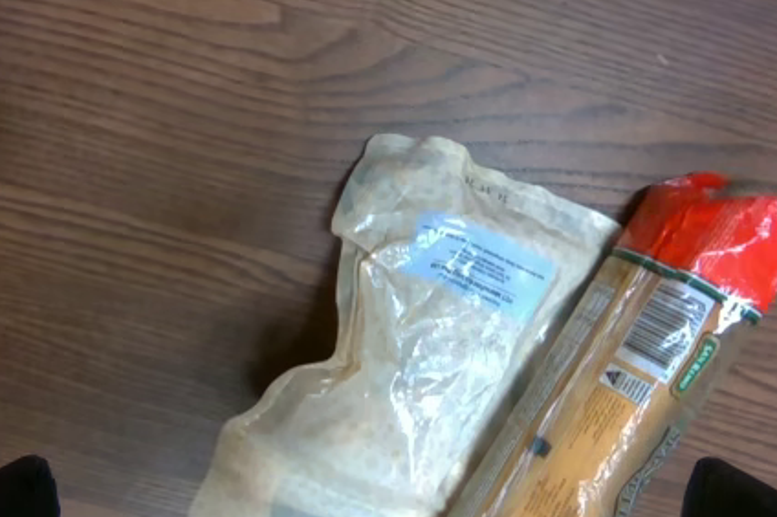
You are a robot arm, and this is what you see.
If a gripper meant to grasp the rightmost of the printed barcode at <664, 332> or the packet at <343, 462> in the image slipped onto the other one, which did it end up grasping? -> The packet
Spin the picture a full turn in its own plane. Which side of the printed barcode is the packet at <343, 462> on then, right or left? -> Left
